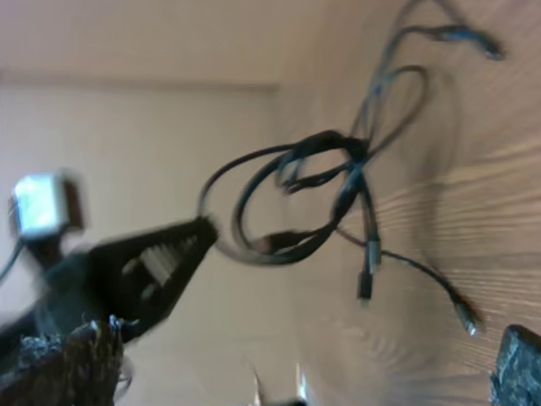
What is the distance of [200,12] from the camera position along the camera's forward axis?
736 millimetres

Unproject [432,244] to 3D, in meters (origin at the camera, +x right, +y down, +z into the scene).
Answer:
(0.149, 0.038, 0.376)

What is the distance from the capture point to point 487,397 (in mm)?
312

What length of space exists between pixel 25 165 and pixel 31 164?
0.013 metres

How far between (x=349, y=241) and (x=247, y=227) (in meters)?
0.464

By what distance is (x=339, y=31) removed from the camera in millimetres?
583

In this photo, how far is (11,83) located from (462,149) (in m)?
1.037

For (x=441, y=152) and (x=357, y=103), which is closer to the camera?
(x=441, y=152)

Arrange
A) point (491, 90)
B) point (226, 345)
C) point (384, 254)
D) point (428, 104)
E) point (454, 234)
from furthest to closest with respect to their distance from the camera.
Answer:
point (226, 345) → point (384, 254) → point (428, 104) → point (454, 234) → point (491, 90)

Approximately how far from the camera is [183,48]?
86.8cm

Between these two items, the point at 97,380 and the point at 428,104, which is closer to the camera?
the point at 97,380

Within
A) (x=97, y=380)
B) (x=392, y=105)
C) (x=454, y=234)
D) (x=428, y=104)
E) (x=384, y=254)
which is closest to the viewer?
(x=97, y=380)

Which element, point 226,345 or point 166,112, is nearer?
point 226,345

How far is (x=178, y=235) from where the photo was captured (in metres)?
0.310

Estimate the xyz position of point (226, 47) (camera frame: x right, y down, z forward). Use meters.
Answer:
(-0.088, -0.318, 0.863)

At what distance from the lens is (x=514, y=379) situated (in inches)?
3.26

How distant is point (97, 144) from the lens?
1.014 metres

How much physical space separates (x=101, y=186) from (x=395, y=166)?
0.758 metres

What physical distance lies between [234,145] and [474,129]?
31.48 inches

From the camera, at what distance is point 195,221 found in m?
0.317

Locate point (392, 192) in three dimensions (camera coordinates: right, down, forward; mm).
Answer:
(134, -11, 451)

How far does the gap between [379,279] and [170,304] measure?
285 millimetres

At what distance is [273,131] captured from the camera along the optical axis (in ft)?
3.544
